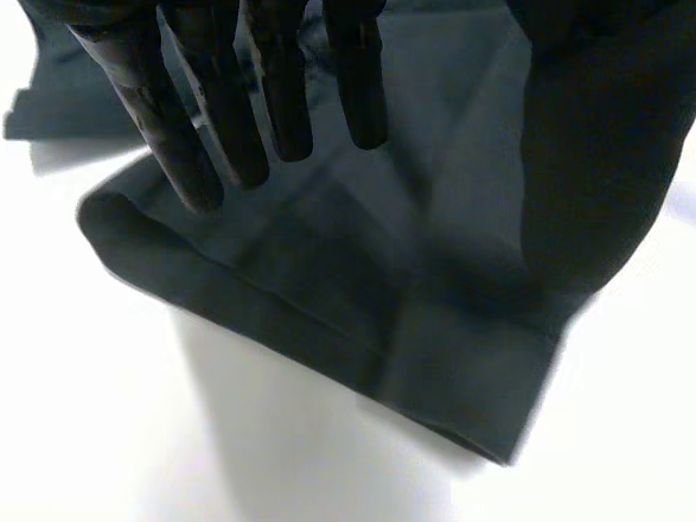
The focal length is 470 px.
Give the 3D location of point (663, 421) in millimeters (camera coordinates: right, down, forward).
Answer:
(148, 76, 214)

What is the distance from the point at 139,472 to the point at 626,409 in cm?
22.8

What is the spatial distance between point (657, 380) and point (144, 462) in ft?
0.81

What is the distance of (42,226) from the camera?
0.874ft

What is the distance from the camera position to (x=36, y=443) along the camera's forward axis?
8.48 inches

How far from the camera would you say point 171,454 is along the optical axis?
0.699 feet

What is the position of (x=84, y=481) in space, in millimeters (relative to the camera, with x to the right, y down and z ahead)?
(-118, 99, 209)

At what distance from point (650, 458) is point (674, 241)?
117 mm

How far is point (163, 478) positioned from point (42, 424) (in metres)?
0.07

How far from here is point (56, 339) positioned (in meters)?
0.24

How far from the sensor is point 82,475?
21.0cm

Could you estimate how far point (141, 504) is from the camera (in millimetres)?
204

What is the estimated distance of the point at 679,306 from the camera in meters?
0.24

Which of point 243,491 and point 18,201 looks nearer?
point 243,491

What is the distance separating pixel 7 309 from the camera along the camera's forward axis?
243 mm

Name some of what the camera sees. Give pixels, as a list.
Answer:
- leg hem (366, 281)
